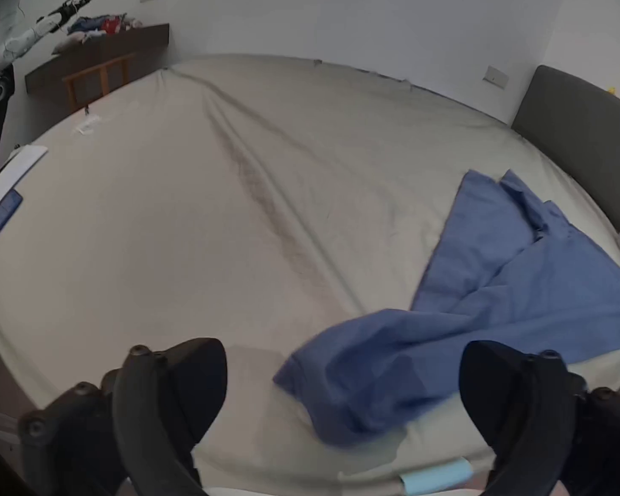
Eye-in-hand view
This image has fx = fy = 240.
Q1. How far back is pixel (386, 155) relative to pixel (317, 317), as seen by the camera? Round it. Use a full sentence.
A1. The extra depth of pixel (386, 155) over pixel (317, 317) is 18 cm.

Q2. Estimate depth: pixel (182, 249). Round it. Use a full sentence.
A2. The z-distance from the camera to pixel (182, 249) is 20 cm.

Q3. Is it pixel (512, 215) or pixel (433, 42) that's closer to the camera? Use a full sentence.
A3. Comparing pixel (512, 215) and pixel (433, 42), the smaller distance from the camera belongs to pixel (512, 215).

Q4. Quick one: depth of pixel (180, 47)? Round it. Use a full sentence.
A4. In this image, the depth of pixel (180, 47) is roughly 98 cm.

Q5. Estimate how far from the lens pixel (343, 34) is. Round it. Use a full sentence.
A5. Pixel (343, 34) lies at roughly 90 cm from the camera.

